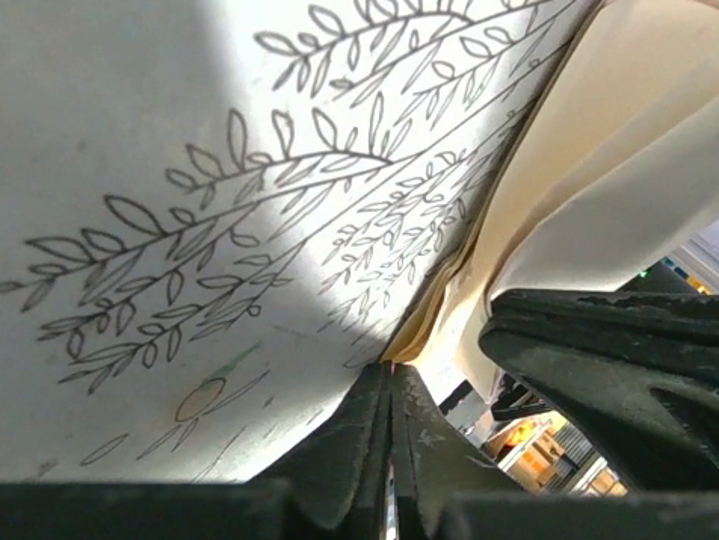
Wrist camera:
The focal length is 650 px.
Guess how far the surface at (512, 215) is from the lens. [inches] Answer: Close to 4.9 in.
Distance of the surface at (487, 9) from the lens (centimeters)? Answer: 7.3 cm from the camera.
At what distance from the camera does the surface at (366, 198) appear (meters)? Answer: The surface at (366, 198) sits about 0.085 m away.
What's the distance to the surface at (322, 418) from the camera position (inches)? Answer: I'd estimate 5.8 in.
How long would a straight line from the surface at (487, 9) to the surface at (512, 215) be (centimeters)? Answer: Around 5.7 cm.
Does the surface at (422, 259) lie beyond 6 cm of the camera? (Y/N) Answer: Y.
